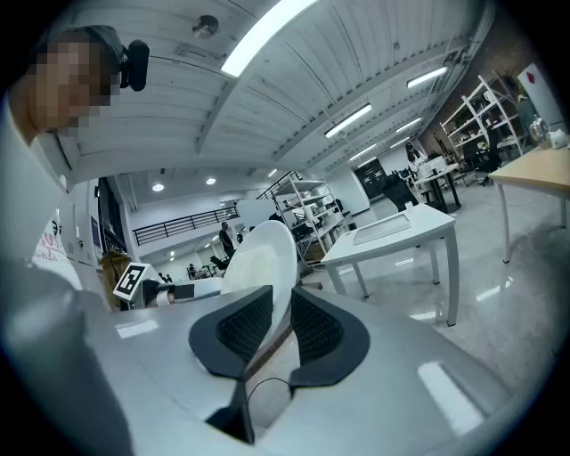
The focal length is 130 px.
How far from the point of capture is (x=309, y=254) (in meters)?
2.752

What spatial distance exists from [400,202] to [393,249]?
1.674 meters

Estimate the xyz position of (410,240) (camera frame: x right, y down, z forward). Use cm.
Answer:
(60.6, 7.7, 52.6)

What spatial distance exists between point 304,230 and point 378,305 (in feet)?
6.474

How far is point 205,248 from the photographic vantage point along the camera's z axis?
19.285 ft

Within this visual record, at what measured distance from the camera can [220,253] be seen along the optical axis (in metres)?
6.070

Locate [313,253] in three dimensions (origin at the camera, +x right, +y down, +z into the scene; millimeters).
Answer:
(525, 573, 2677)

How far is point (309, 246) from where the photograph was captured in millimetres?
2735

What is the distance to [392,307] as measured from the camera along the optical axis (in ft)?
2.885

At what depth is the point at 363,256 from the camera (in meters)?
0.706

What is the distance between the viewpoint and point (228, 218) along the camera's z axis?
18.789 ft

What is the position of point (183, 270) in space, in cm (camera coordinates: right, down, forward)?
(-483.1, 208.9, 515.1)

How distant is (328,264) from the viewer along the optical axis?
2.723ft

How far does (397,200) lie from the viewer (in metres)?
1.714

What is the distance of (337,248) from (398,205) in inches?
63.33
